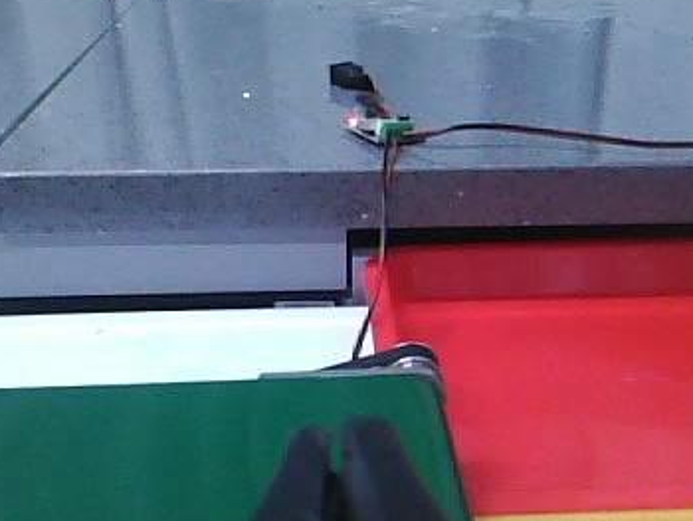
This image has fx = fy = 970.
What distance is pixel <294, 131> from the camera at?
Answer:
638 millimetres
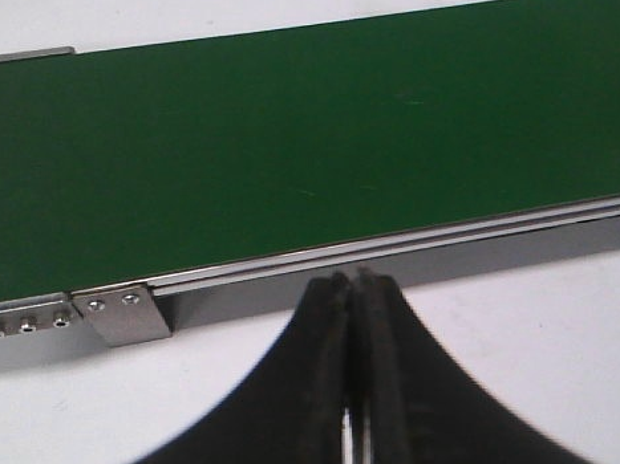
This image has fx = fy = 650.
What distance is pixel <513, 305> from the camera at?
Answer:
376 millimetres
